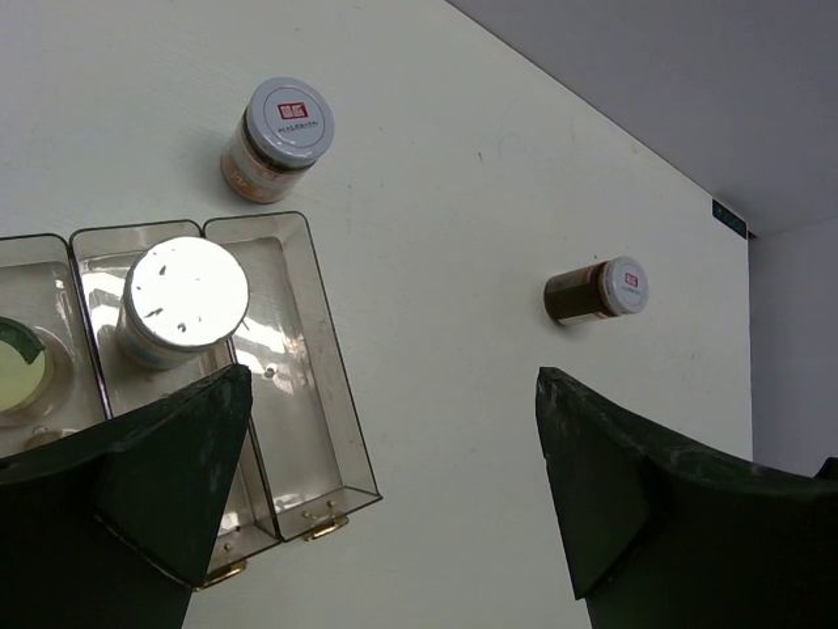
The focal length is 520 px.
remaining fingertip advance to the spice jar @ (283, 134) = 24.1 cm
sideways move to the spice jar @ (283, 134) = 8.3 cm left
